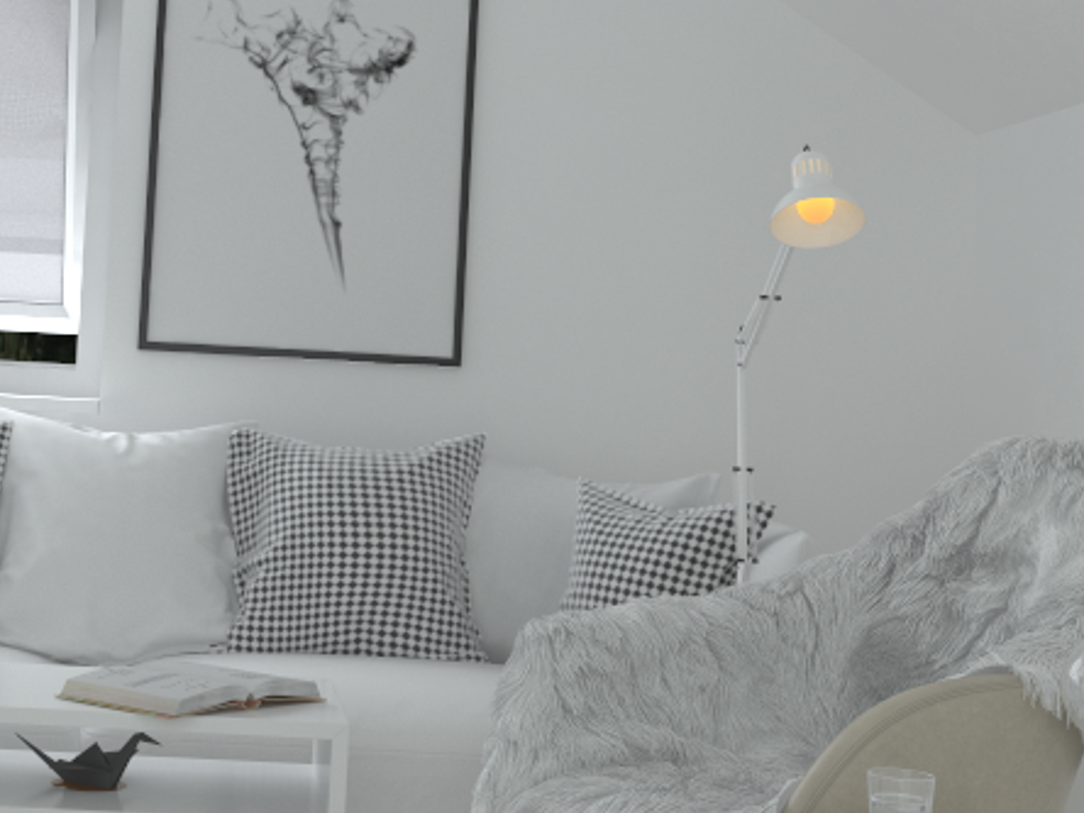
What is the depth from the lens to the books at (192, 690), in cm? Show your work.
Edge pixels: (60, 690), (321, 690)
True span parallel to the image plane ≈ 38.3 cm
Apparent span = 321 - 60 = 261 px
Focal length ≈ 2170 px
Distance = focal length * true span / apparent span = 2170 * 38.3 / 261 = 318.4 cm
